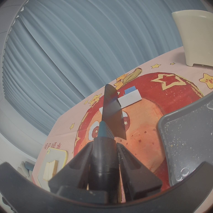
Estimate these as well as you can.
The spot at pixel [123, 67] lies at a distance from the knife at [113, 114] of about thirty-two inches.
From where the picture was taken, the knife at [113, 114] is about five inches away.
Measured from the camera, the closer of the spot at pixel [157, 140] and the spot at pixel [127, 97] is the spot at pixel [157, 140].
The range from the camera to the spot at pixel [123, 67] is thirty inches.
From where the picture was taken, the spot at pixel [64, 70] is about thirty-one inches away.
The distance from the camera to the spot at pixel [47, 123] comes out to seventy inches.
